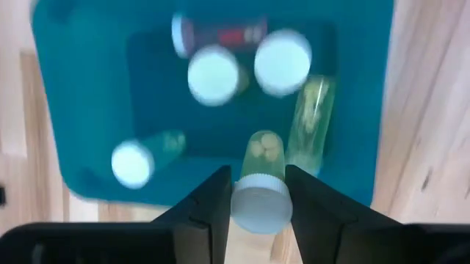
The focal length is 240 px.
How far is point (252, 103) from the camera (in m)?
0.18
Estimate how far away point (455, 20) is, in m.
0.14
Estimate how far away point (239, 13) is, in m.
0.17
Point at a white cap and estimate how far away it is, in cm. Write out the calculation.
Pixel: (261, 202)
Endpoints: (231, 203), (291, 203)
Apparent size = 291 - 231 = 60 px
Physical size ≈ 2.2 cm
Distance = focal length · physical size / apparent size = 240 · 2.2 / 60 = 8.8 cm
